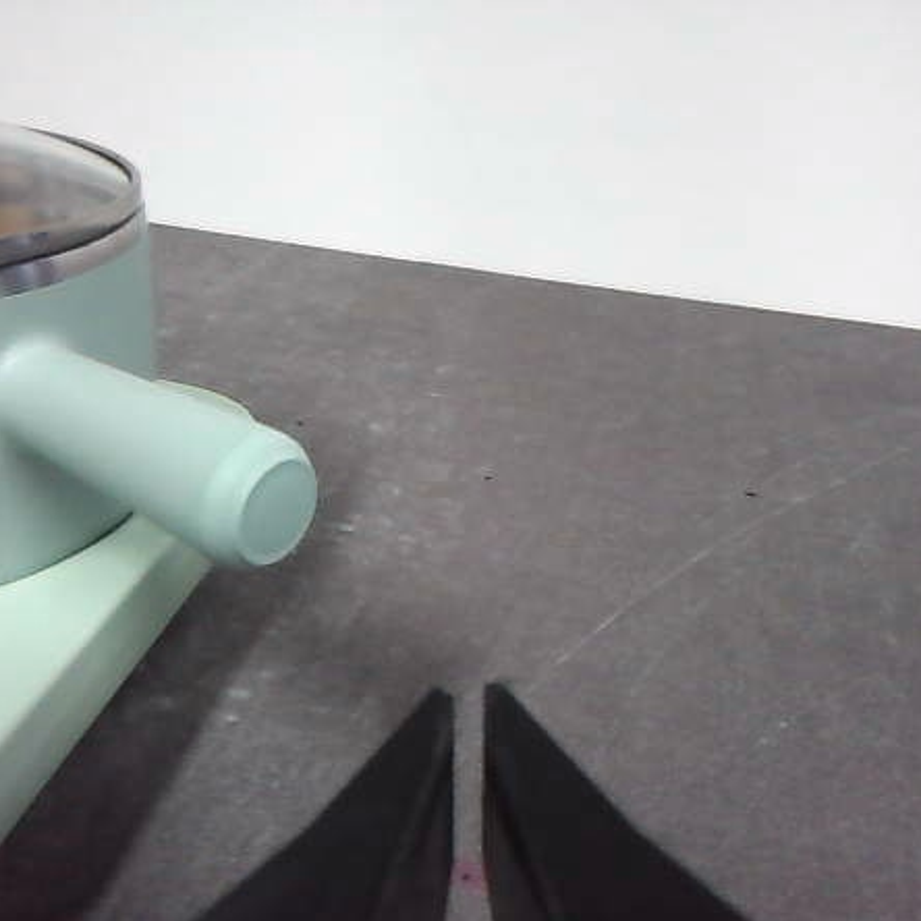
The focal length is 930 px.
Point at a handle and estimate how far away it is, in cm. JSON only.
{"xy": [183, 455], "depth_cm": 19.9}
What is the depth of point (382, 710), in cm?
30.7
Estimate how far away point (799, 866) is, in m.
0.269
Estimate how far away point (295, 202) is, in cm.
72.9
